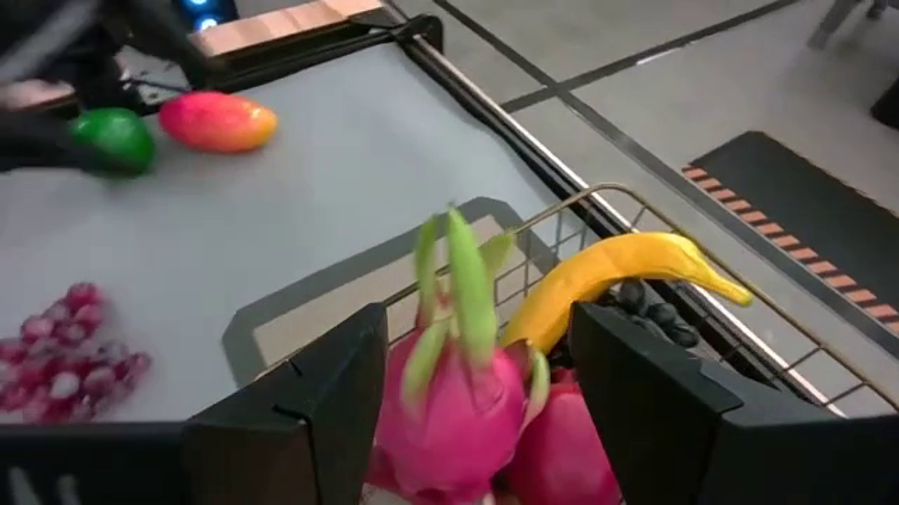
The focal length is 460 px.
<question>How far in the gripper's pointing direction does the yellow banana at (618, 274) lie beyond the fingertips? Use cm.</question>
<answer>approximately 17.5 centimetres</answer>
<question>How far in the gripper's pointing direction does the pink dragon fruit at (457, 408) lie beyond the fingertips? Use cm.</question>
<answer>approximately 8.2 centimetres</answer>
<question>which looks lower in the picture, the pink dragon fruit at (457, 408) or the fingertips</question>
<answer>the pink dragon fruit at (457, 408)</answer>
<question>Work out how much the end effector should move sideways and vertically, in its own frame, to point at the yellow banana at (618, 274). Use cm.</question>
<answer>10.0 centimetres right, then 6.3 centimetres down</answer>
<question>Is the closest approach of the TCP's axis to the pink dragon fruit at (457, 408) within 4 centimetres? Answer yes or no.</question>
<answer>no</answer>
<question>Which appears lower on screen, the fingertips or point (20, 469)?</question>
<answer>point (20, 469)</answer>
